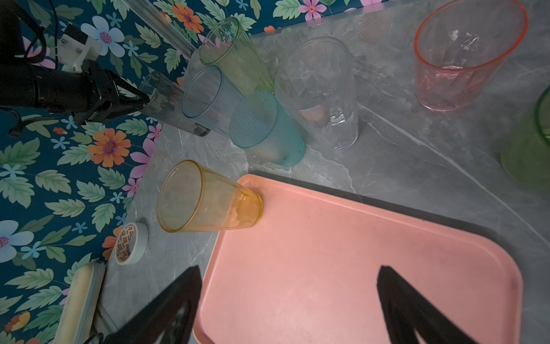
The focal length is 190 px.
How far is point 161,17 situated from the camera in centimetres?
58.8

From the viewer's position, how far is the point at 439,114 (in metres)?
0.259

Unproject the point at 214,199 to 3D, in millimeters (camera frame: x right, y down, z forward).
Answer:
(-88, 38, 233)

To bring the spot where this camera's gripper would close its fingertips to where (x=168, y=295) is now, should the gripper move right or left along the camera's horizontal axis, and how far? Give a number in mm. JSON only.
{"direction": "left", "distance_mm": 43}

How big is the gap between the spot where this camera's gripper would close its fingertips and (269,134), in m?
0.166

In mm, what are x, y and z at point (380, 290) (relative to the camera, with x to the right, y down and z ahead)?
(46, 58, 96)

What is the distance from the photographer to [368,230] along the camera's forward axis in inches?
10.07

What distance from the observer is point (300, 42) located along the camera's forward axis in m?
0.422

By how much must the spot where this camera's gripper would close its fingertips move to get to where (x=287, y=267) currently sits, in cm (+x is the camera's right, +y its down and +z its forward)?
(0.1, 9.3, 19.6)

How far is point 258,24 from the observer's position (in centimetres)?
51.0

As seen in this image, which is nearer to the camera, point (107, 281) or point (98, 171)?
point (107, 281)

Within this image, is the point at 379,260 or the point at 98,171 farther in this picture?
the point at 98,171

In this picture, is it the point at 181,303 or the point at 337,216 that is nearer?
the point at 181,303

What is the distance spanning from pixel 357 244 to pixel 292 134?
0.166m

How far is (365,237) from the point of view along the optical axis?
254 millimetres

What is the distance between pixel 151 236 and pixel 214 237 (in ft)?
0.682

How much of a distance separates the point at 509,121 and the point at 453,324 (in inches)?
10.69

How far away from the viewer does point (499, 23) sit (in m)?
0.187

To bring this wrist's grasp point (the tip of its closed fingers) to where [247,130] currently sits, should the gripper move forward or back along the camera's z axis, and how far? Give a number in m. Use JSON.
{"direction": "forward", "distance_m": 0.157}

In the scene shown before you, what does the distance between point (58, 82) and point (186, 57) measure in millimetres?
493

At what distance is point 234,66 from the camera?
0.303 m

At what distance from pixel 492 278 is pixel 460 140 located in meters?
0.143

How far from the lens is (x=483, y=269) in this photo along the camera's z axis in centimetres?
19.7

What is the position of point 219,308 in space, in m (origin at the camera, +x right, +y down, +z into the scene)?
(-0.113, 0.223, 0.322)

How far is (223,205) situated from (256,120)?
4.42 inches

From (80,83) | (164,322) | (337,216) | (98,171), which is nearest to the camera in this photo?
(164,322)

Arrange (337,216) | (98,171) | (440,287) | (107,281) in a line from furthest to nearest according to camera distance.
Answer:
(98,171) → (107,281) → (337,216) → (440,287)
